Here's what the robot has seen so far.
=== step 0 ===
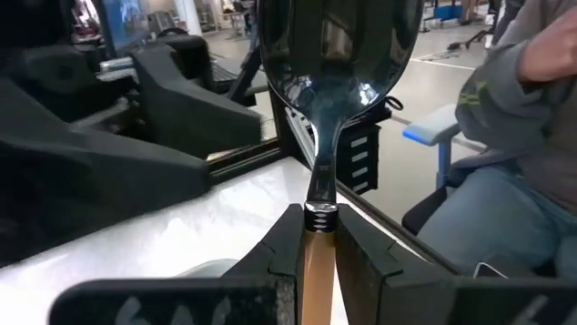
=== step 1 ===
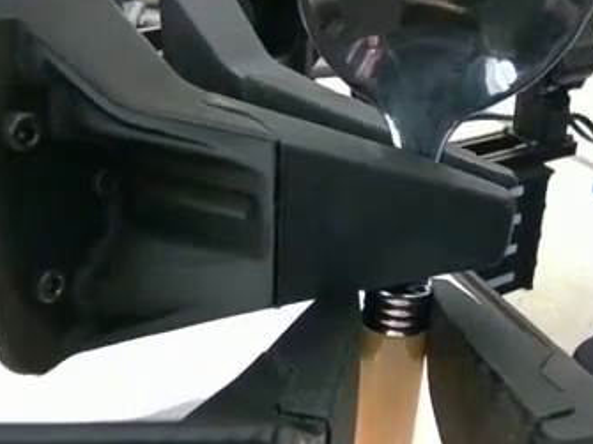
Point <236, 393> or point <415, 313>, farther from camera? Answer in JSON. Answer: {"answer": "point <415, 313>"}
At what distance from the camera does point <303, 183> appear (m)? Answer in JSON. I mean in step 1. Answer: {"answer_m": 0.098}
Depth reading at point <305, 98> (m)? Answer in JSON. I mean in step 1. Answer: {"answer_m": 0.113}
